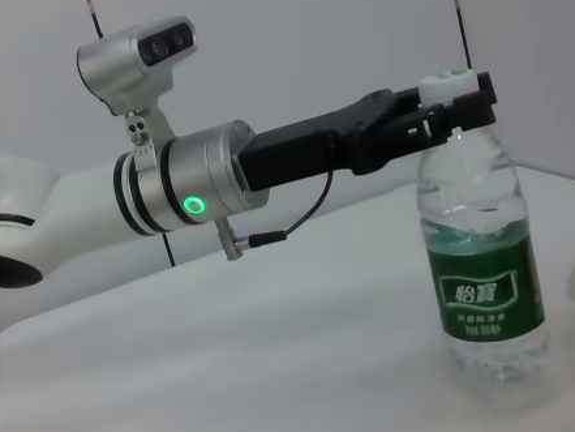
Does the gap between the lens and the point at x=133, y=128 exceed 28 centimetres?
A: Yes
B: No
A: Yes
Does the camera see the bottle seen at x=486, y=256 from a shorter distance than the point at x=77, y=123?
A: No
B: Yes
B: Yes
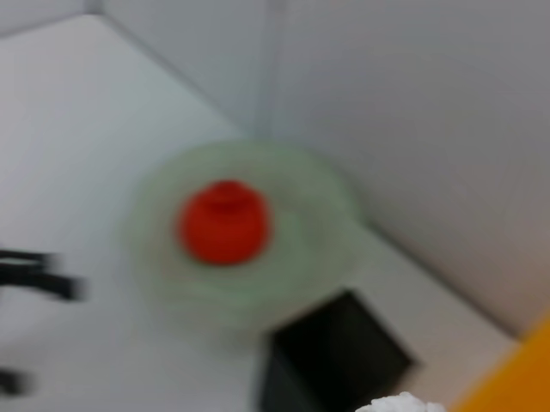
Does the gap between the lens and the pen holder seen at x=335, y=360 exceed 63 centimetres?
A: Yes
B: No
B: No
